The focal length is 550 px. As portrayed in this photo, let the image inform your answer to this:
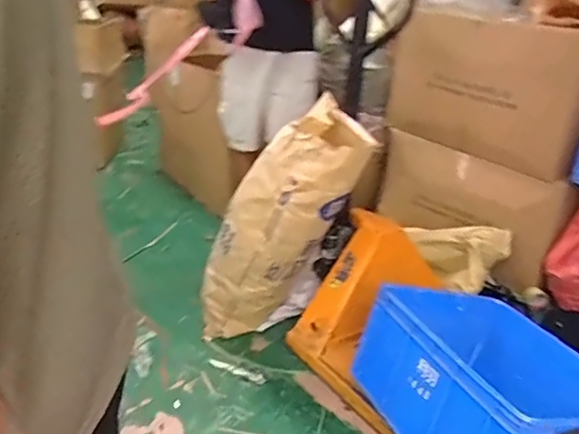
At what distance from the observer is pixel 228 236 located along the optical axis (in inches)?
73.01

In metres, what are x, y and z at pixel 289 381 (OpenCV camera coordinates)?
(-0.001, 0.540, 1.815)

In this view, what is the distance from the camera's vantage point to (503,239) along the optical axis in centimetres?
227.3

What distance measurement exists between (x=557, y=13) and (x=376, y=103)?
0.903 metres

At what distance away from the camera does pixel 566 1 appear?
6.724ft

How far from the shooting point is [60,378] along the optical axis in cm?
43.5

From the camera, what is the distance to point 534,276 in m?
2.394

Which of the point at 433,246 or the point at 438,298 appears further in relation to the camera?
the point at 433,246

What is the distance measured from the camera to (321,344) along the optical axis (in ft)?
6.064

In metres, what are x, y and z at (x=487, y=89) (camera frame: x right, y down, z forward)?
(0.772, -0.497, 2.167)

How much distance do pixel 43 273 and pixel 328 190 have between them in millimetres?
1304

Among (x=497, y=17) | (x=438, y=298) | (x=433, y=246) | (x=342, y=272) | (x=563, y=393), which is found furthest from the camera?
(x=497, y=17)

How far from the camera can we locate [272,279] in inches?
73.97

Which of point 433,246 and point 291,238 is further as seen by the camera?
point 433,246

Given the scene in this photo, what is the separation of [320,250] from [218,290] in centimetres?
40.1

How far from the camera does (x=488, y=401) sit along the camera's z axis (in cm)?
117.3

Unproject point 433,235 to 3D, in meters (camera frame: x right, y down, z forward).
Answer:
(0.592, 0.077, 2.282)

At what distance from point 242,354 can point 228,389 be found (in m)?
0.181

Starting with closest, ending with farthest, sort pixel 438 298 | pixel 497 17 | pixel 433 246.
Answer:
pixel 438 298
pixel 433 246
pixel 497 17

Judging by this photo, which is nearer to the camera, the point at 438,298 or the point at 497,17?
the point at 438,298

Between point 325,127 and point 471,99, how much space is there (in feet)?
2.825

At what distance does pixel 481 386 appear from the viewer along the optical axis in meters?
1.196

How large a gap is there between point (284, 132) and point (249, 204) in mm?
268
